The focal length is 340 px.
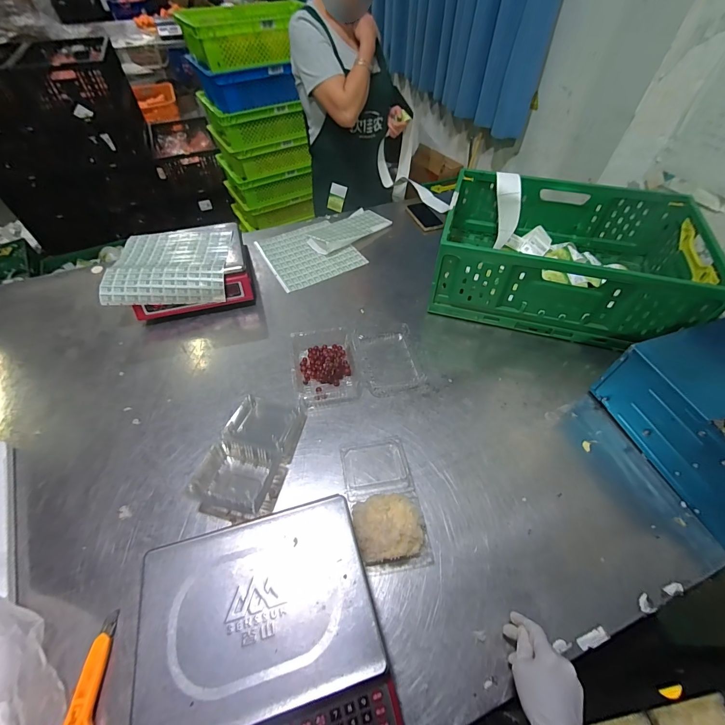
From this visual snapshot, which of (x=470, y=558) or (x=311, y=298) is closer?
(x=470, y=558)

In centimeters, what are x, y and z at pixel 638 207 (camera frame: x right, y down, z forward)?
(74.6, -41.8, 92.3)

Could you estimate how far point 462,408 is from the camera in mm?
751

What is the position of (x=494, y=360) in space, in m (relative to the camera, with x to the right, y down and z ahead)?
(0.360, -0.005, 0.936)

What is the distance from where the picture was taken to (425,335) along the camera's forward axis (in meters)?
0.889

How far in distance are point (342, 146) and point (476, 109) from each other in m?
1.036

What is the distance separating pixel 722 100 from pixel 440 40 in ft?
5.357

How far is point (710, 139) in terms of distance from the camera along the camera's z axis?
805 mm

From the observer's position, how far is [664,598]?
53.7 cm

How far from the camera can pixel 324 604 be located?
0.453 meters

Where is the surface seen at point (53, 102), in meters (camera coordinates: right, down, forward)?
(-1.434, -1.206, 1.587)

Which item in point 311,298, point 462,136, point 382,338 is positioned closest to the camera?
point 382,338

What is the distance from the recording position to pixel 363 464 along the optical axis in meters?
0.678

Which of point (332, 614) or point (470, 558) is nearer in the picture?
point (332, 614)

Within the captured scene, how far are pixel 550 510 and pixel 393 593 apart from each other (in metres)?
0.318

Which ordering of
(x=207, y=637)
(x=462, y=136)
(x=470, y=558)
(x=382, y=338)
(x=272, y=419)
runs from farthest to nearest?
1. (x=462, y=136)
2. (x=382, y=338)
3. (x=272, y=419)
4. (x=470, y=558)
5. (x=207, y=637)

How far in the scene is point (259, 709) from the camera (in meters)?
0.391

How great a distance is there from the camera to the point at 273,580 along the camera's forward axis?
0.471 meters

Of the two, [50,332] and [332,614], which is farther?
[50,332]

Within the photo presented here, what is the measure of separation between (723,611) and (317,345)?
151.0 cm

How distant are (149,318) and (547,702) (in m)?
1.020

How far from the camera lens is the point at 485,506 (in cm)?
63.1

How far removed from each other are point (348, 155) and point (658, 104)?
88.5 cm
